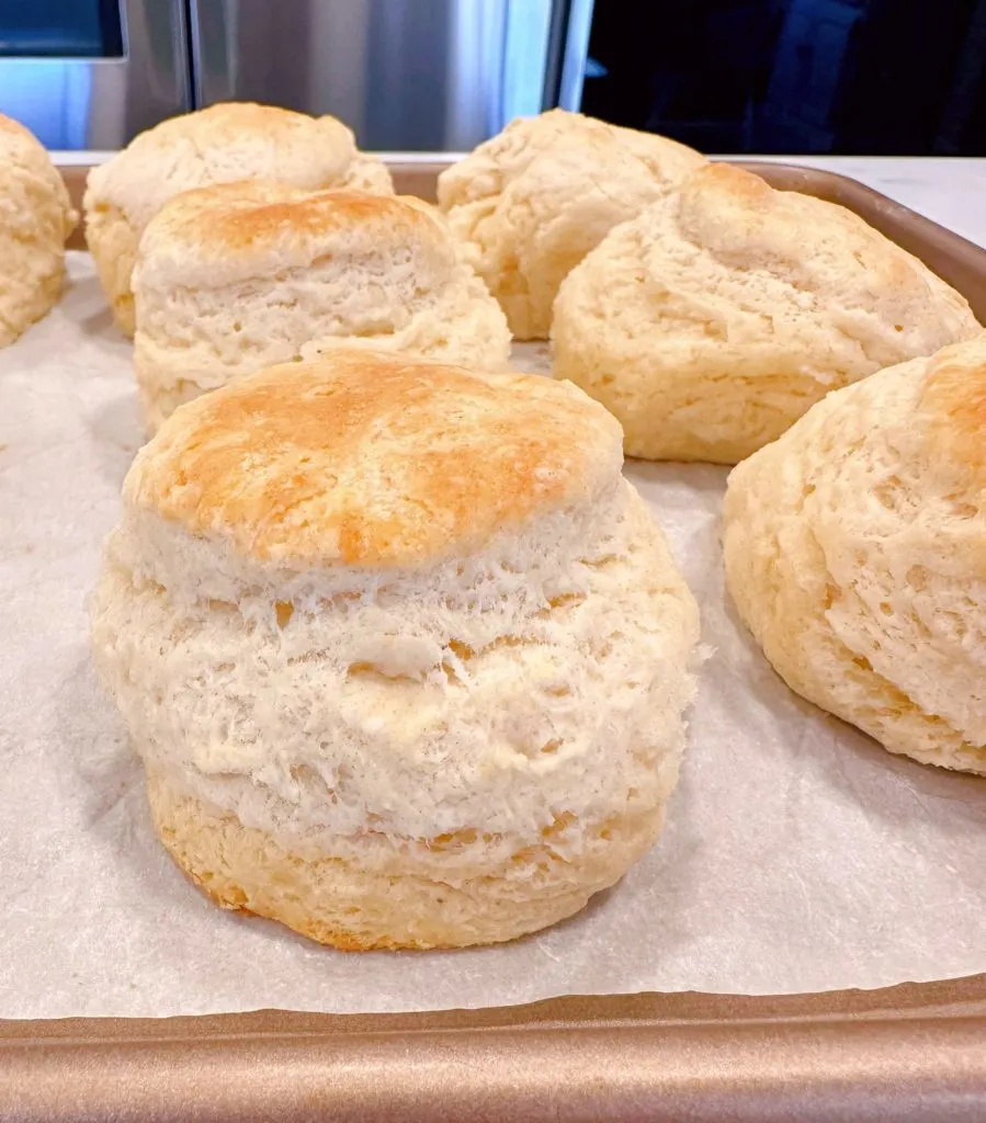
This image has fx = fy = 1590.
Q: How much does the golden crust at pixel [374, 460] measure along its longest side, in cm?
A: 5.7 cm
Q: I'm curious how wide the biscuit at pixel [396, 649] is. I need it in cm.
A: 7.2 cm
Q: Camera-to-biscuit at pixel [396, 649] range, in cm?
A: 17.6 cm
